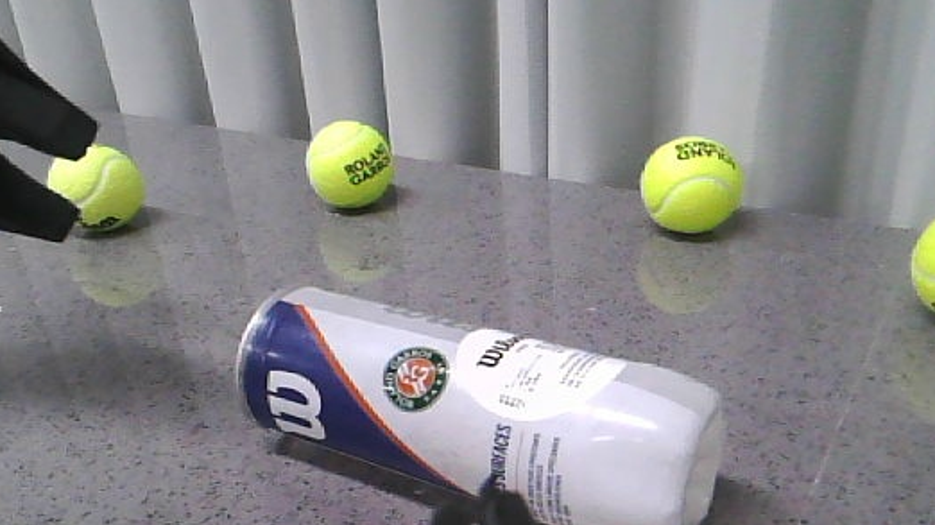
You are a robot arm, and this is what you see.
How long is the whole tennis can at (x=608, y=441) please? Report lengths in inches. approx. 8.5in
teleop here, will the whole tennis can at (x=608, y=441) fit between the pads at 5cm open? no
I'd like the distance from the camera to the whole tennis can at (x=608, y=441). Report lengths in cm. approx. 33.3cm
